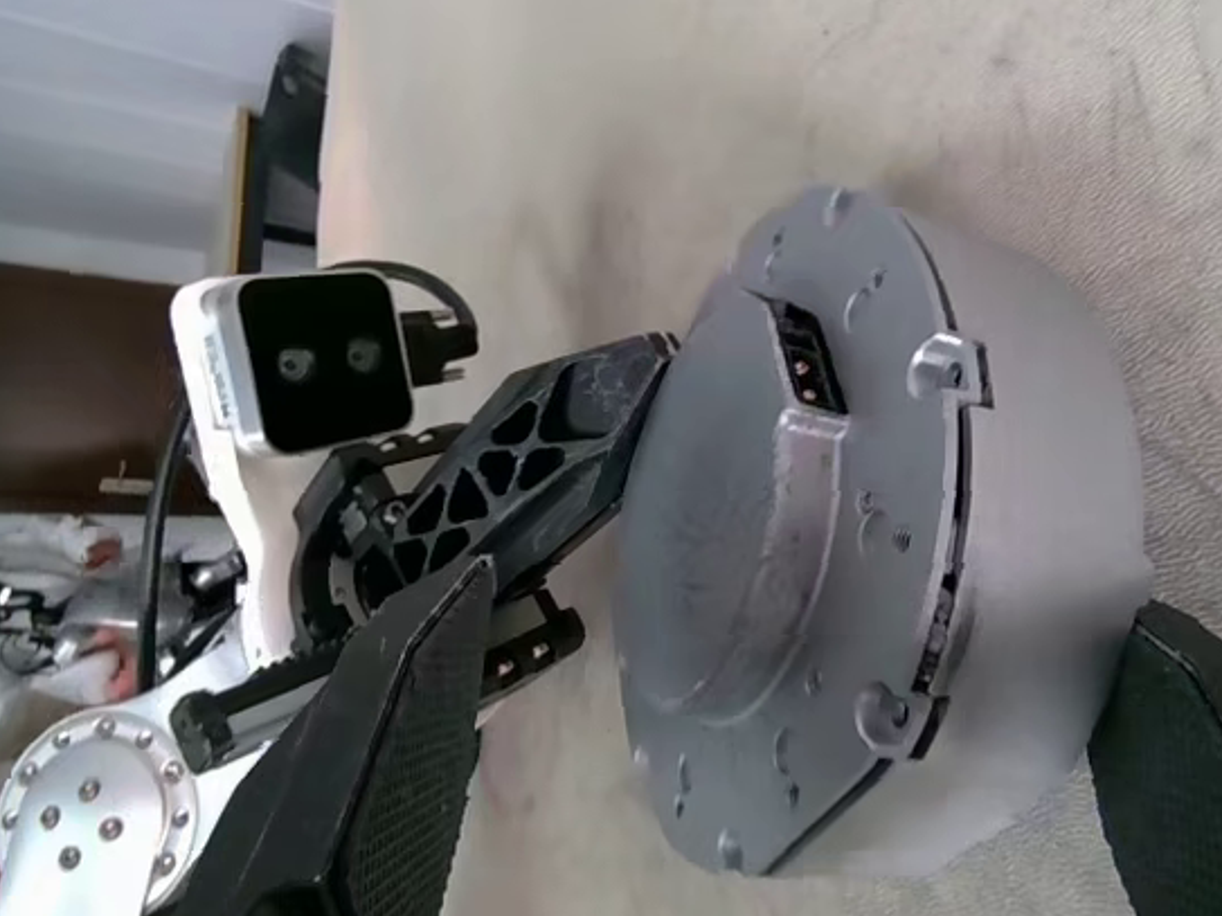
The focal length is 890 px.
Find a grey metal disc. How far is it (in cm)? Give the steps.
Position in the image: (786, 523)
Edges: (731, 868), (842, 193)
Size in the image = sqrt((842 - 731)**2 + (868 - 193)**2) = 684 px
Real size ~ 7.7 cm
Depth = focal length * real size / size in the image = 890 * 7.7 / 684 = 10.0 cm
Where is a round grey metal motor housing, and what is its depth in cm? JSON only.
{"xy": [881, 588], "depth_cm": 8.0}
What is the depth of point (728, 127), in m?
0.19
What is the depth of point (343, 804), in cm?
6.3
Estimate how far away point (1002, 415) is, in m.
0.08
